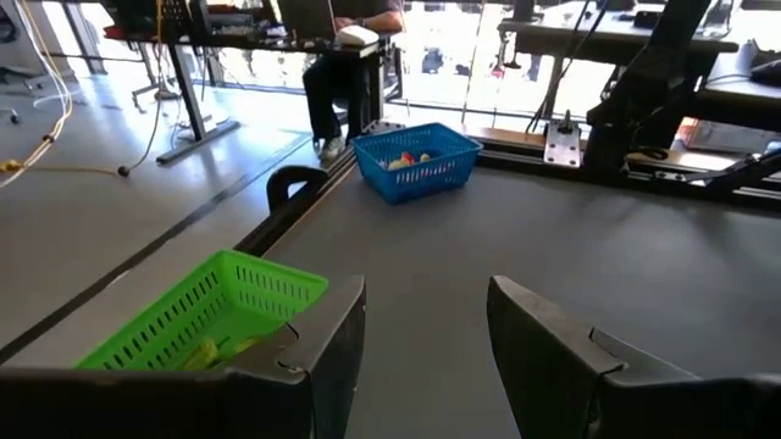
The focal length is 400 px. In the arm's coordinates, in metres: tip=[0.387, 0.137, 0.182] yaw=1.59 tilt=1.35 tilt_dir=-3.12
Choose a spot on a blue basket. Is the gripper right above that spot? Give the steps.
Blue basket: pixel (435, 176)
Going straight down, the gripper lands: below the picture
Offset right in the picture ≈ 0.042 m
Offset up in the picture ≈ 0.391 m
Picture right, in the arm's axes = (cos(yaw), sin(yaw)) = (cos(1.59), sin(1.59)) = (-0.019, 1.000)
Picture up, in the arm's axes = (-sin(yaw), cos(yaw)) = (-1.000, -0.019)
Move = offset right × picture right + offset up × picture up = 0.042 × (-0.019, 1.000) + 0.391 × (-1.000, -0.019) = (-0.392, 0.035) m
New position = tip + move = (0.387, 0.137) + (-0.392, 0.035) = (-0.005, 0.172) m
Distance to move = √((-0.392)² + 0.035²) = 0.394 m
Lined up (within 0.02 m)? 0.394 ≥ 0.02, so no
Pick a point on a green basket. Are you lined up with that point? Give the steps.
Green basket: pixel (242, 293)
Going straight down, the gripper lands: below the picture
Offset right in the picture ≈ -0.148 m
Offset up in the picture ≈ 0.184 m
Picture right, in the arm's axes = (cos(yaw), sin(yaw)) = (cos(1.59), sin(1.59)) = (-0.019, 1.000)
Picture up, in the arm's axes = (-sin(yaw), cos(yaw)) = (-1.000, -0.019)
Move = offset right × picture right + offset up × picture up = -0.148 × (-0.019, 1.000) + 0.184 × (-1.000, -0.019) = (-0.181, -0.151) m
New position = tip + move = (0.387, 0.137) + (-0.181, -0.151) = (0.206, -0.014) m
Distance to move = √((-0.181)² + (-0.151)²) = 0.236 m
Lined up (within 0.02 m)? 0.236 ≥ 0.02, so no
